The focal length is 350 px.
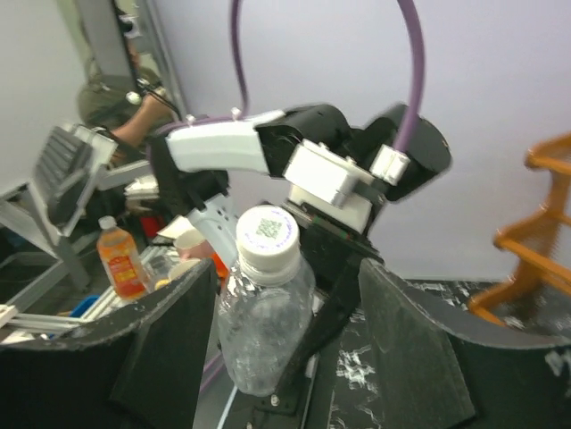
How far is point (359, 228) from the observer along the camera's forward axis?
24.9 centimetres

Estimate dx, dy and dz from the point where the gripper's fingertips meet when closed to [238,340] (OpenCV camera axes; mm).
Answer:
(-30, 58, 70)

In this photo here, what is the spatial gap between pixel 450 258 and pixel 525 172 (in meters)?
0.236

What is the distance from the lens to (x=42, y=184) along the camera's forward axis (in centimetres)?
73.1

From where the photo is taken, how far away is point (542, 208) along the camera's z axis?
589 mm

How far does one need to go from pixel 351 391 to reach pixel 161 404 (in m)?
0.551

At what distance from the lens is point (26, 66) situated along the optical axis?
2009 mm

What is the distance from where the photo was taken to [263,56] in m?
0.676

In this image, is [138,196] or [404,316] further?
[138,196]

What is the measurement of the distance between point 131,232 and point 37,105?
1.000 metres

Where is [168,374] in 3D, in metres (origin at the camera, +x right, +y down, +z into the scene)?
(-0.031, 0.040, 0.090)

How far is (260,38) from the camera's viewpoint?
661mm

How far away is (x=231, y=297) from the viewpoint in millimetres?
201

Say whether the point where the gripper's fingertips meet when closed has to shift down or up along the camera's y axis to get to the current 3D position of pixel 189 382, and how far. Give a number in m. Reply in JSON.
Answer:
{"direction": "down", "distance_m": 0.032}

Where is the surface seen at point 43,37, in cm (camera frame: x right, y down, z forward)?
(-148.6, -108.9, 209.0)

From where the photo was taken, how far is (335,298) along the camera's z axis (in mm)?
248

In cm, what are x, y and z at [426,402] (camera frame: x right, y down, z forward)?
(3.0, 4.0, 7.5)

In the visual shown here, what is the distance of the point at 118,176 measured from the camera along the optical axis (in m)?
0.776

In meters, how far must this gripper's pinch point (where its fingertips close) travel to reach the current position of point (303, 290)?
0.052

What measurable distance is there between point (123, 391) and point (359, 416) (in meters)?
0.554

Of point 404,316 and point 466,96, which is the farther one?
point 466,96

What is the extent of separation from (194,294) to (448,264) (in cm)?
78.7

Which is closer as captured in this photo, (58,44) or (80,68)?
(58,44)

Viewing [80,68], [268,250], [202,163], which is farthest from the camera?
[80,68]

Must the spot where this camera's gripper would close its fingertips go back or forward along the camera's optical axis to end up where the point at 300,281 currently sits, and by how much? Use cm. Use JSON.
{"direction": "forward", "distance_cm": 4.2}

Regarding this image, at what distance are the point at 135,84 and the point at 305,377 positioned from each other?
0.572 meters

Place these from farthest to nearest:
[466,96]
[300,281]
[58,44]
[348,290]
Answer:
[58,44]
[466,96]
[348,290]
[300,281]
